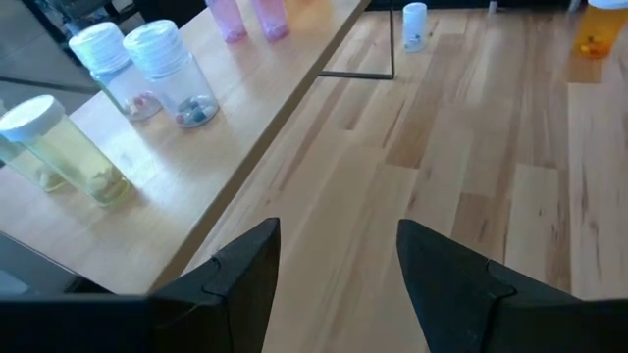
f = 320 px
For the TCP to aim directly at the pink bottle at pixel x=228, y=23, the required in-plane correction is 0.090 m left and 0.090 m up.
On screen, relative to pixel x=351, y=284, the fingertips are higher.
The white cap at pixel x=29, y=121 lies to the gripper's left.
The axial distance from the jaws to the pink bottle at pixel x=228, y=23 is 0.219 m.
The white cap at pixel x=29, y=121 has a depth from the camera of 0.141 m.
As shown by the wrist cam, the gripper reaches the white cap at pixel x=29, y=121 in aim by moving up.
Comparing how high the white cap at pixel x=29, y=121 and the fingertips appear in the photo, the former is higher.
